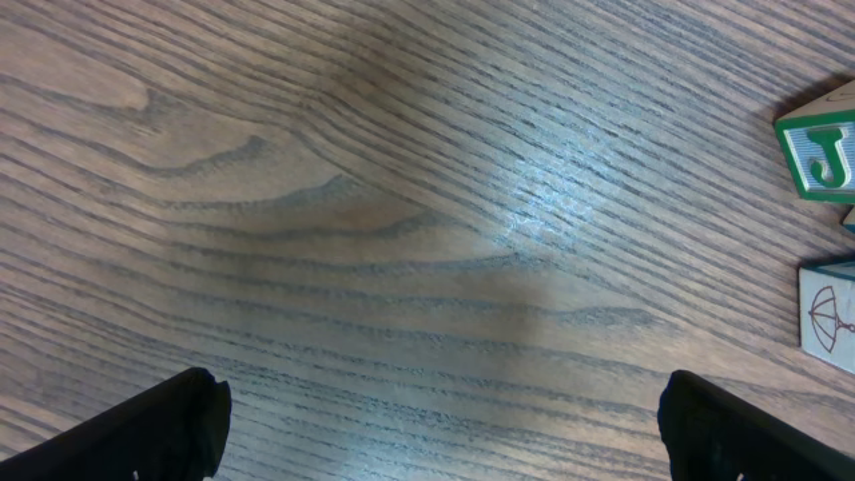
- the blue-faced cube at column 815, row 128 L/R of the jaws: Right.
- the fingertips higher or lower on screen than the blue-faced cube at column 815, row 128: Lower.
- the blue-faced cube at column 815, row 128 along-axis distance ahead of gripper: 0.058 metres.
